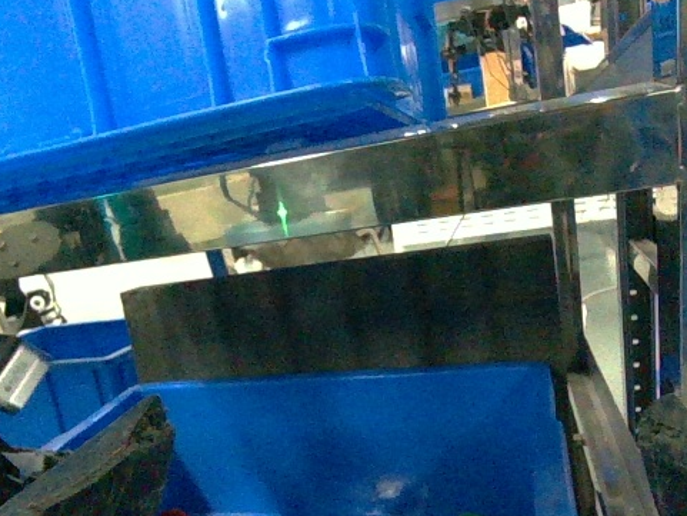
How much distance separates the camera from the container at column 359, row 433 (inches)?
23.0 inches
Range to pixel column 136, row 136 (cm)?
26.6 centimeters
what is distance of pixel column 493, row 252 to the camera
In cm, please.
53.0 centimeters
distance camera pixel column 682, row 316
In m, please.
0.245 meters
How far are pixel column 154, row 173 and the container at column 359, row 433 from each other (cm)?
37.7 centimeters
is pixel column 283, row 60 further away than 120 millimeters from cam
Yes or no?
yes
